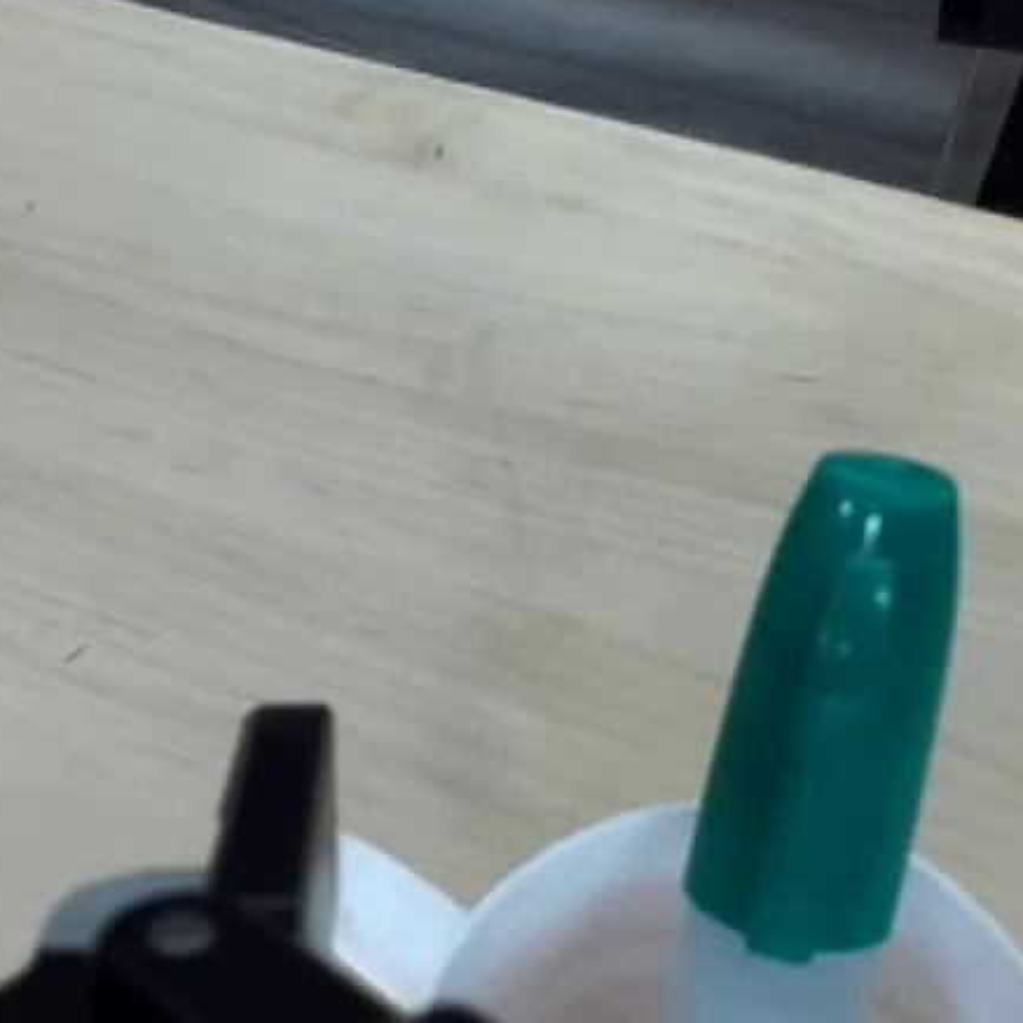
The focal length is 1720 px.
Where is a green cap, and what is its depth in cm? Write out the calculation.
Location: (829, 717)
Edge pixels: (773, 958), (895, 458)
Size in pixels = √((895 - 773)² + (958 - 458)²) = 515 px
Real size ≈ 5.1 cm
Depth = focal length × real size / size in pixels = 1720 × 5.1 / 515 = 17.0 cm
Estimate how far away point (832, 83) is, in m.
1.45
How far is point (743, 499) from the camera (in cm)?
30.6
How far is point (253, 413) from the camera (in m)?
0.32
